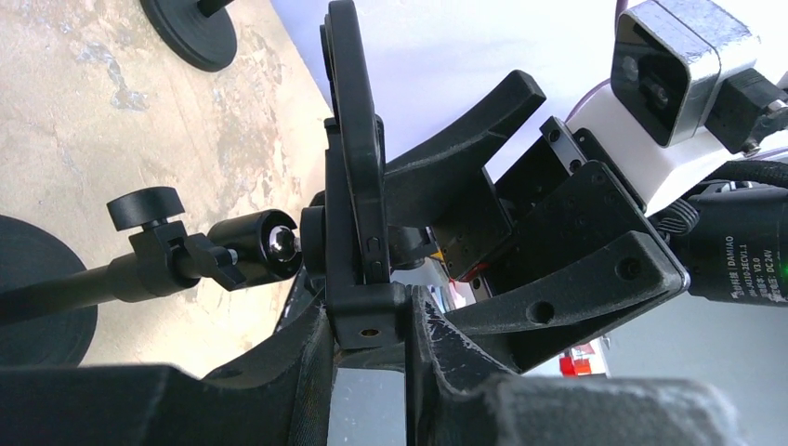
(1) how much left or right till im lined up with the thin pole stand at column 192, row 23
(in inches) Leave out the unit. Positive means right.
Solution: -7.9
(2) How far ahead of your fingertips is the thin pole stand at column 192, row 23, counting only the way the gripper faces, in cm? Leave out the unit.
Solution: 34.0
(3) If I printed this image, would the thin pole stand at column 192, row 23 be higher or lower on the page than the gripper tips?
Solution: higher
